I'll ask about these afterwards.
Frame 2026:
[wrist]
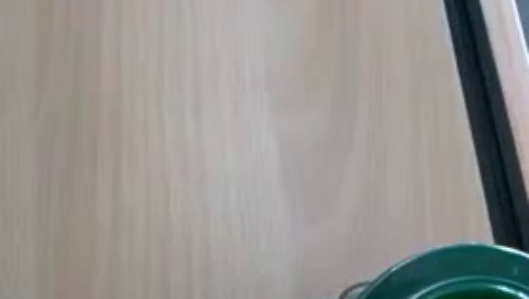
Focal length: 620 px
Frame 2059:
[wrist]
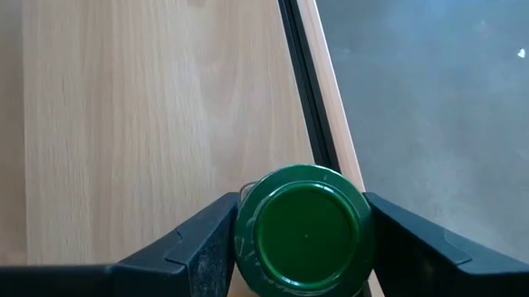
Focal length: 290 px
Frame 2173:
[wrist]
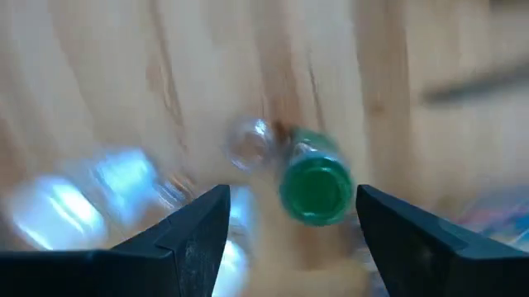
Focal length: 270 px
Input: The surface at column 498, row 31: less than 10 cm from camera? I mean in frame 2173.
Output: No.
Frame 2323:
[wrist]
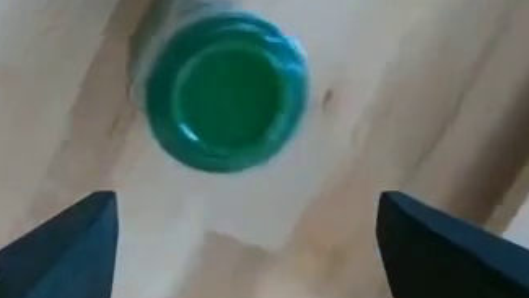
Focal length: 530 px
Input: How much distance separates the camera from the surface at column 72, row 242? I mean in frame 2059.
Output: 19.2 cm.
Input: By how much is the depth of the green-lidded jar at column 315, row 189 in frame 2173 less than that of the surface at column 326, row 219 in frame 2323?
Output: 13.7 cm.
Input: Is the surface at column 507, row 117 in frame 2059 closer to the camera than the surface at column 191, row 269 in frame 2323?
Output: No.
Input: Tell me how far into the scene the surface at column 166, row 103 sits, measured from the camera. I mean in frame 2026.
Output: 24.7 cm.
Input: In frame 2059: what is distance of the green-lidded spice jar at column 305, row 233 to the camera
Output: 8.9 cm.
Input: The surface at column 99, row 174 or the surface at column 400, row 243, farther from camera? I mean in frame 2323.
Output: The surface at column 99, row 174.
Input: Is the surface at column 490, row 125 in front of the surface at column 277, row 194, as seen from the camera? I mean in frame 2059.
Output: No.
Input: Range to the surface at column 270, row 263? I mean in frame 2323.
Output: 29.2 cm.
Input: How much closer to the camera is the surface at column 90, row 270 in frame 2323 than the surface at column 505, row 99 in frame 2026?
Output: 16.7 cm.
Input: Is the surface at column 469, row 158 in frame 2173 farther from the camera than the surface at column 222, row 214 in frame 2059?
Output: Yes.
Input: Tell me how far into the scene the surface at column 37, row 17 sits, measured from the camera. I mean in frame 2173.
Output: 24.2 cm.
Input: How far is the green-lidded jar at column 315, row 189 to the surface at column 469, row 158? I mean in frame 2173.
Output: 19.1 cm.
